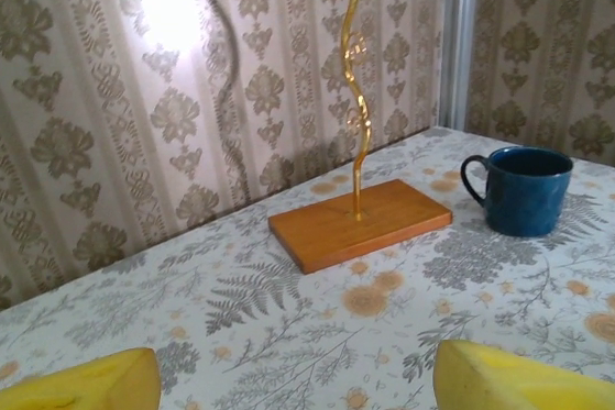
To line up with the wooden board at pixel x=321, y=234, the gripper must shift right.
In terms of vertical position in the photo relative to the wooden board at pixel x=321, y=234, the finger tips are further down.
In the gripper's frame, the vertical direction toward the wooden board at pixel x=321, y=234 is down.
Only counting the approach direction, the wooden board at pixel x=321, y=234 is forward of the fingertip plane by 0.397 m.
